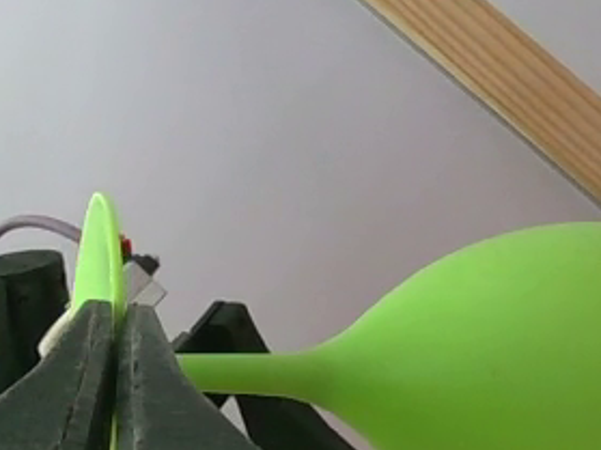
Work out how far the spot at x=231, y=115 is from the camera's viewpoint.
~91.6 cm
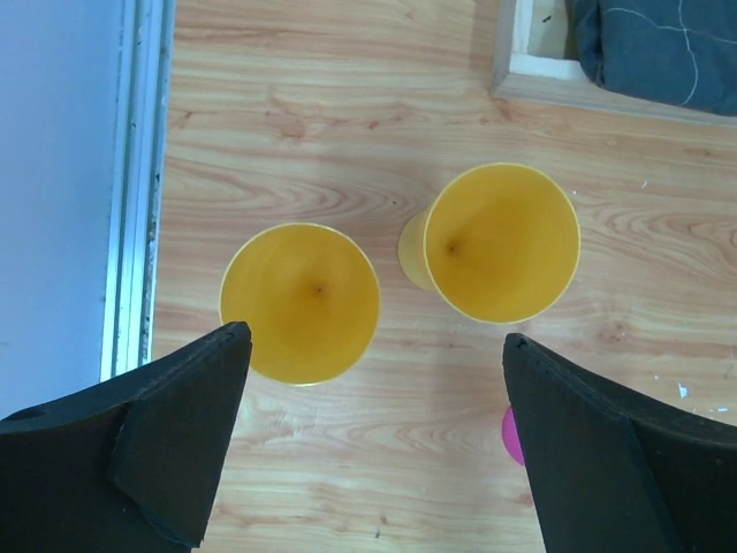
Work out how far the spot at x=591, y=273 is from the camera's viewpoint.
~40.1 cm
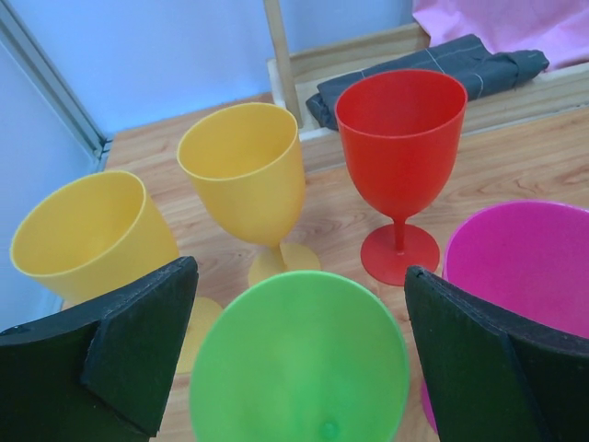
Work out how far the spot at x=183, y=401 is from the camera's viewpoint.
~29.9 cm
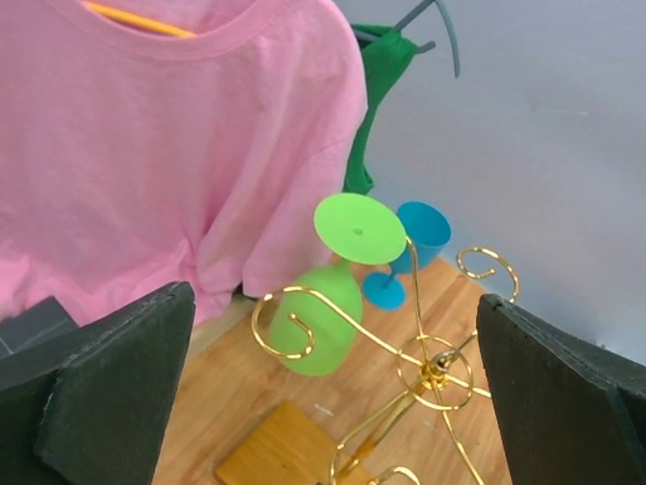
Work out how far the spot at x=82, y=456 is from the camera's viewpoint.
~8.8 cm
